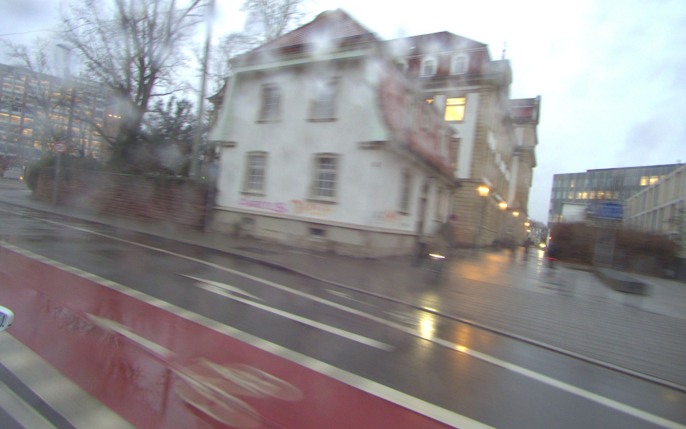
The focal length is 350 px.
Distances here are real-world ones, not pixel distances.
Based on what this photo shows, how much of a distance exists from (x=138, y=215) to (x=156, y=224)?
247 centimetres

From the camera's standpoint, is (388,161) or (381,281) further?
(388,161)

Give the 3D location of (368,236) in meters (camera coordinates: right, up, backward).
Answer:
(0.89, -0.46, -13.26)

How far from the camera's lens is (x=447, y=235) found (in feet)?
33.6

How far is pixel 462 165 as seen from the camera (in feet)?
107

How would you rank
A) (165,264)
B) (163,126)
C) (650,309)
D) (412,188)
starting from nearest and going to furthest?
(165,264), (650,309), (412,188), (163,126)

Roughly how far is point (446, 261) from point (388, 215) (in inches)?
171

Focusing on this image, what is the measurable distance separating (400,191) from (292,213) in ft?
15.7

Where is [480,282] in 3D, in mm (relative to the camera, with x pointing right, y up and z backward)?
(4184, -1740, -10848)

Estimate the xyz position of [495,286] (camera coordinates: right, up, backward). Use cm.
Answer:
(449, -179, -1050)

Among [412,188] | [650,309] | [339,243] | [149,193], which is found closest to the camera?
[650,309]

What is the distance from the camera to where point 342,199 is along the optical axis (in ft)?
46.0

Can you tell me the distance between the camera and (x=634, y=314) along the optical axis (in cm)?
869

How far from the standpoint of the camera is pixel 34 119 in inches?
729

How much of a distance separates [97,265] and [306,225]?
8288mm

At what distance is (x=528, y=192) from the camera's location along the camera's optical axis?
60.2 metres

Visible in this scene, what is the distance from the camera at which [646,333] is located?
7.19 metres

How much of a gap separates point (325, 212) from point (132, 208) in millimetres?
12325

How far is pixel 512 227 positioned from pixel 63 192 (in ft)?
177

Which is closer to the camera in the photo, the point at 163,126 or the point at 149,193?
the point at 149,193

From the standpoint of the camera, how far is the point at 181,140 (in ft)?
76.1

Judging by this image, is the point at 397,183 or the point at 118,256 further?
the point at 397,183

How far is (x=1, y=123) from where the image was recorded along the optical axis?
17.7 metres
